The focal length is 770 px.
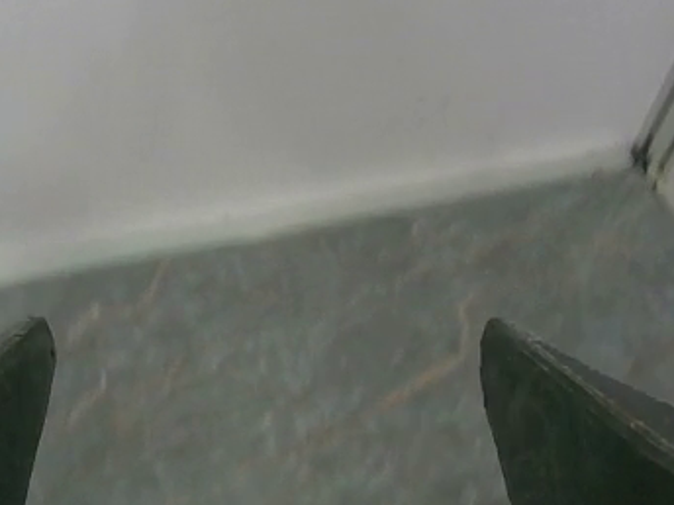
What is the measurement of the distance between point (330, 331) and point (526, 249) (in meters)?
0.181

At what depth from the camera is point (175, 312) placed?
588 mm

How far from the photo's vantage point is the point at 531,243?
0.647 meters

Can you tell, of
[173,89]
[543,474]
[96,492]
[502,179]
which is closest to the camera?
[543,474]

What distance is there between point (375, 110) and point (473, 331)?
0.188 meters

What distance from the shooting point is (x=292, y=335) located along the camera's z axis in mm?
582

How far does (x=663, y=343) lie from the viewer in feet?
1.961

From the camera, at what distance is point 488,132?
0.669 meters

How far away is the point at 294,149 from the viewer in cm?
61.9

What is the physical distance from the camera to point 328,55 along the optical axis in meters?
0.554

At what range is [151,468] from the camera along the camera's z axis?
1.689 ft

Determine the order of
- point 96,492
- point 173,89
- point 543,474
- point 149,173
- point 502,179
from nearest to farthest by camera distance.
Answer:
point 543,474, point 96,492, point 173,89, point 149,173, point 502,179

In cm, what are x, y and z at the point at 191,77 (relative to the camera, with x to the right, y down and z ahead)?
(-10.4, -12.5, 53.5)

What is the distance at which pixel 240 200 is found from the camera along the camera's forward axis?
645 millimetres

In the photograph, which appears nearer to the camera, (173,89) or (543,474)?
(543,474)

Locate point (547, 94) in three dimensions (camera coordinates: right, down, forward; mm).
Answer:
(175, -132, 652)

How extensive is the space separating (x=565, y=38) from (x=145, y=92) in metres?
0.326

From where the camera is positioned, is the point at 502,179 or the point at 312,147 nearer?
the point at 312,147

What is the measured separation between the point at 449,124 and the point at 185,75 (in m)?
0.233

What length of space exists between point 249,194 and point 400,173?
13.4cm

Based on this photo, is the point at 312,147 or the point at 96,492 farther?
the point at 312,147

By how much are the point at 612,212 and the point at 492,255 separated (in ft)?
0.390

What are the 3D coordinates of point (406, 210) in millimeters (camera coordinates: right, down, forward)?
(58, -36, 661)
